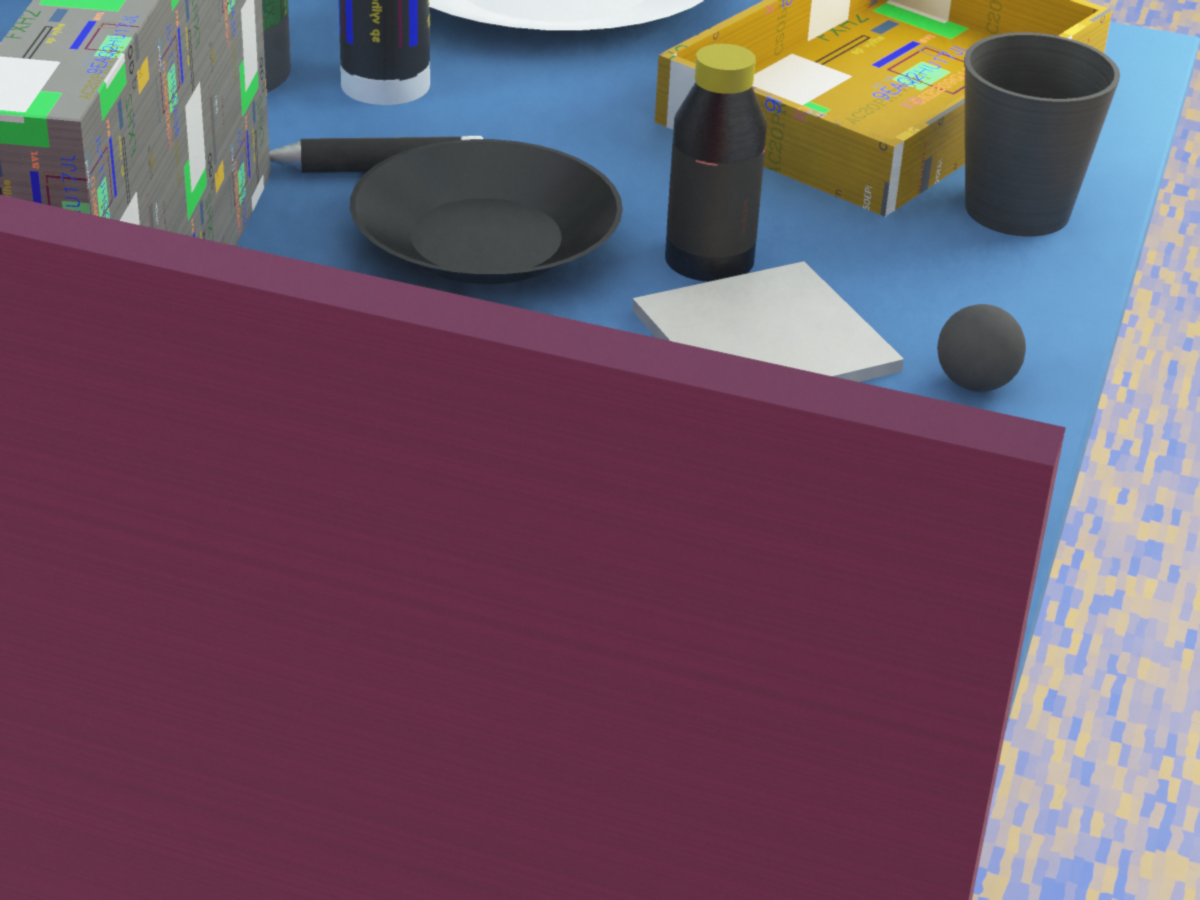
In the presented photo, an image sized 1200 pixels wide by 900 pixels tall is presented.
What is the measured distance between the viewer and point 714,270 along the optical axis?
46.17 inches

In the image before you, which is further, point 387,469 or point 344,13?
point 344,13

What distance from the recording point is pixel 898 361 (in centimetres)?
111.0

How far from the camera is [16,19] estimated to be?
1398 millimetres

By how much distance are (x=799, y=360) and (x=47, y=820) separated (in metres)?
0.442

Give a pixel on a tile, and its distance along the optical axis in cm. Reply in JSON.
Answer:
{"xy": [772, 323], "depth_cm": 113.2}

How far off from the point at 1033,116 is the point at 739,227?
16.7 centimetres

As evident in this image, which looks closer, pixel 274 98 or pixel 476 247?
pixel 476 247

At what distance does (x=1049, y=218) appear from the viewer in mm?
1224

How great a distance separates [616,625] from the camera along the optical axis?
0.697 meters

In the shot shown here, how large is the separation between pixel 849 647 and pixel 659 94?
692mm

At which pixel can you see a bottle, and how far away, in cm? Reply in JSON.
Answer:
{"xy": [716, 168], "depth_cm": 113.8}

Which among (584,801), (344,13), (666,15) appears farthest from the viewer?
(666,15)

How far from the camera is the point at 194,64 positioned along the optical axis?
1066mm

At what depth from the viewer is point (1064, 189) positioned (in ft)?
3.979

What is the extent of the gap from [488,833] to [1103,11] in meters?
0.801

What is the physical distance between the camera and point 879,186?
4.048 feet

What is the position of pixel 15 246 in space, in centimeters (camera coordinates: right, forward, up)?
(-18.1, 69.2, 6.3)

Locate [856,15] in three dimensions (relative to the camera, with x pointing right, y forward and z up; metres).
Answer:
(0.166, 1.447, 0.281)
